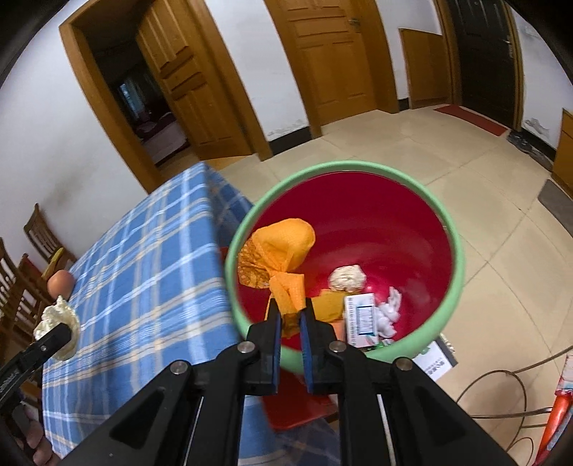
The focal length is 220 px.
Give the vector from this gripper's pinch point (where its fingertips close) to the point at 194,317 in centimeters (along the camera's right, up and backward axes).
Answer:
(-8.0, -2.2, -4.0)

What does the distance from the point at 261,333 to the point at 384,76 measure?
224.5 cm

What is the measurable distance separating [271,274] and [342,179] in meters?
0.198

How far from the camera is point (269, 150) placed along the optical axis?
154.1 cm

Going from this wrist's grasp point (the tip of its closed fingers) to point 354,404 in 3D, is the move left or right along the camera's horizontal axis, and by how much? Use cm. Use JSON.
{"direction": "right", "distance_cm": 1.8}

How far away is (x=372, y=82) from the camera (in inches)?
60.83

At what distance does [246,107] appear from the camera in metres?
1.255

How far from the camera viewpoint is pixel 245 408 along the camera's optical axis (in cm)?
11.3

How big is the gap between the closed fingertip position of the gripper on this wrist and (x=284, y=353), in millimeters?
38

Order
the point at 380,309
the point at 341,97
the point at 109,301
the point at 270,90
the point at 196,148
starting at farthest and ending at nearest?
the point at 196,148
the point at 341,97
the point at 270,90
the point at 380,309
the point at 109,301

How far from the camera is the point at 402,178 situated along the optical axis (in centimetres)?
22.2

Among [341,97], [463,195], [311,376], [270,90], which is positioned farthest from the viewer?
[341,97]

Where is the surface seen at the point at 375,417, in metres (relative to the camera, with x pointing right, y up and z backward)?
(0.024, -0.046, -0.044)

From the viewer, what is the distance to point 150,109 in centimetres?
280.4

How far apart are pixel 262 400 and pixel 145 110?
452.8 centimetres

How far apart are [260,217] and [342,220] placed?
128 mm

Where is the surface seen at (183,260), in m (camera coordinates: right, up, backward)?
(-0.113, -0.012, -0.221)

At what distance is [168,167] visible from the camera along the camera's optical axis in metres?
2.511

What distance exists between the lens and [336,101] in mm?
1613

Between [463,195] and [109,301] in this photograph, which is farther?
[463,195]

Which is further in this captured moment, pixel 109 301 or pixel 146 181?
pixel 146 181

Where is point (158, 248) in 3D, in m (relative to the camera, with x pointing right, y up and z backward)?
(-0.168, 0.000, -0.254)

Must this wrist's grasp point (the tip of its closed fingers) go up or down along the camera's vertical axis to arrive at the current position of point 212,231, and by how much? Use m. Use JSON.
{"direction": "up", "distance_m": 0.056}

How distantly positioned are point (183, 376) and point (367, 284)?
15.31 inches

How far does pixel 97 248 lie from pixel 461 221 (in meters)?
1.258

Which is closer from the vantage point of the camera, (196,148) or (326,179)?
(326,179)

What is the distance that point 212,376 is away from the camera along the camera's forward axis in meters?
0.061
